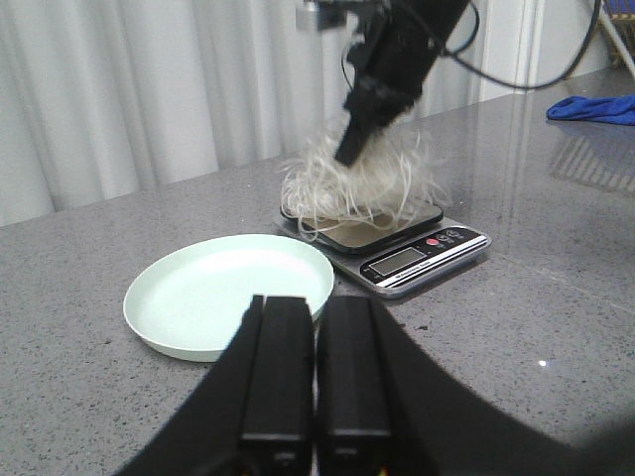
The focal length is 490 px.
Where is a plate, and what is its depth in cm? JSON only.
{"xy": [223, 293], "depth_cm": 45.2}
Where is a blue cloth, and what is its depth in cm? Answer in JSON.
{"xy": [595, 106], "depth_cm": 91.2}
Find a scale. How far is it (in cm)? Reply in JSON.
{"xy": [397, 253], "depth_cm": 46.0}
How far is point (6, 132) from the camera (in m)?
0.624
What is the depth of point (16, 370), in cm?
38.1
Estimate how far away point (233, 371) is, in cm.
8.3
